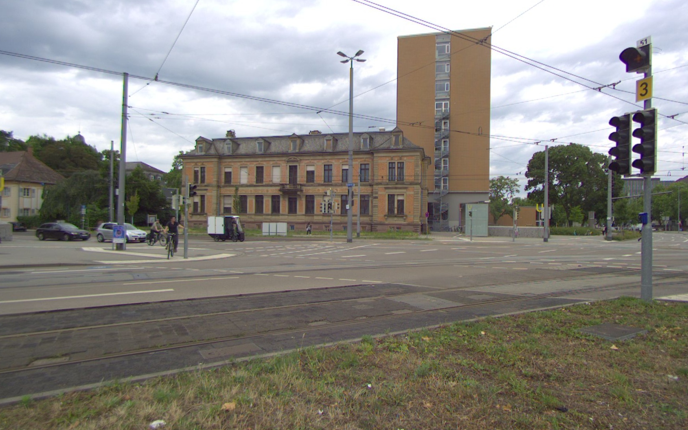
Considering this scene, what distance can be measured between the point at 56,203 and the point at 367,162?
45855 mm

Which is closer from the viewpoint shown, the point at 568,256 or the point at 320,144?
the point at 568,256

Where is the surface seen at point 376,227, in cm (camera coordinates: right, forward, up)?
(435, 5147, -159)

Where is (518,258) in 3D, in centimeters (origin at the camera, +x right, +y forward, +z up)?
(753, 1685, -183)

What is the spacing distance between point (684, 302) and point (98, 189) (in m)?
68.4

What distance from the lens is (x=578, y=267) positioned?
13363 millimetres

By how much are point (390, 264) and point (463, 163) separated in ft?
219

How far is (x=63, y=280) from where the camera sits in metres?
9.36

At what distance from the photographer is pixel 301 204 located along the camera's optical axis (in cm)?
5495

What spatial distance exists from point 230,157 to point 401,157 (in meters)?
25.2

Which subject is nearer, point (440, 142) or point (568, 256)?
point (568, 256)

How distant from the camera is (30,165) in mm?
64174

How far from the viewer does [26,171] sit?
205 ft

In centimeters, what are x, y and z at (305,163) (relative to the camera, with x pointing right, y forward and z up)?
(-554, 5503, 705)

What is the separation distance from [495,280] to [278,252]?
10981 millimetres

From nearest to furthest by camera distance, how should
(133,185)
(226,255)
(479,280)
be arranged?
(479,280) → (226,255) → (133,185)

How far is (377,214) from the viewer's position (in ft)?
169

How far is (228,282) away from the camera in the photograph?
9.09 meters

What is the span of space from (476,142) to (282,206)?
41764 mm

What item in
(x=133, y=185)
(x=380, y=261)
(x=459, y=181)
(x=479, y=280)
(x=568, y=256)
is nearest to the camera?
(x=479, y=280)

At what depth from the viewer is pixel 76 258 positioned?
46.2 feet

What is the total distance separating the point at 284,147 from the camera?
56.4 metres

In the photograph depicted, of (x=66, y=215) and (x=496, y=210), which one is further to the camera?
(x=496, y=210)
